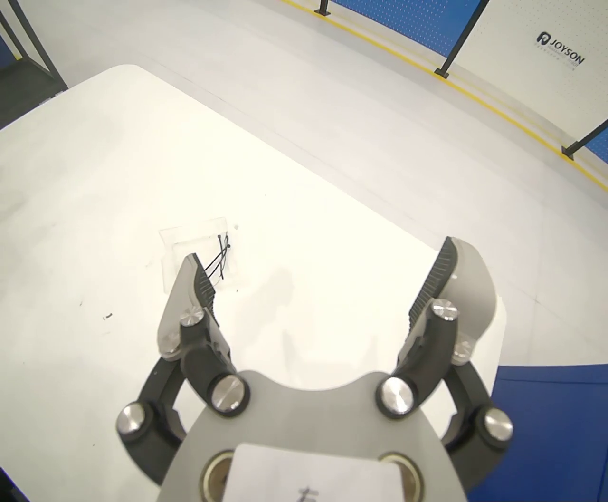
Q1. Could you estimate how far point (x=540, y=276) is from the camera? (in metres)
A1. 1.341

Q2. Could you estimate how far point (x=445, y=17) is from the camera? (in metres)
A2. 1.850

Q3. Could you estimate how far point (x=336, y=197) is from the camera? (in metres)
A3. 0.436

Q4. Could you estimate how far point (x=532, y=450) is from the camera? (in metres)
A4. 0.274

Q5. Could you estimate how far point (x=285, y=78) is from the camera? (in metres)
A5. 1.784

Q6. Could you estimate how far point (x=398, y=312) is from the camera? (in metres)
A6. 0.358

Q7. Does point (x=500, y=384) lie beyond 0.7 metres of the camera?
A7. no

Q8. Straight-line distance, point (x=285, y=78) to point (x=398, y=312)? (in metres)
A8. 2.040

